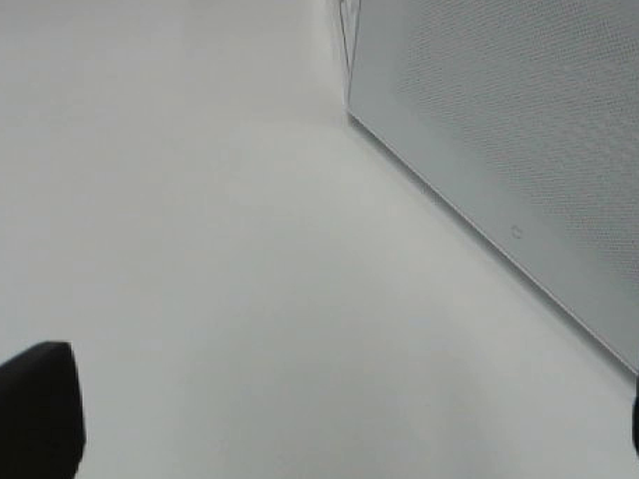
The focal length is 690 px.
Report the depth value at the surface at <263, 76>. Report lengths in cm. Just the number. 55.7
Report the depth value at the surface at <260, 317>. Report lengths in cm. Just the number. 41.6
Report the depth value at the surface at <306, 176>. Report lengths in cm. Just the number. 49.1
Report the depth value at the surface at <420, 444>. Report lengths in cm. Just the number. 37.3
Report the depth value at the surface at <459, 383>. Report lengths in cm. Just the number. 39.7
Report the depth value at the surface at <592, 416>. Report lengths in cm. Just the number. 38.9
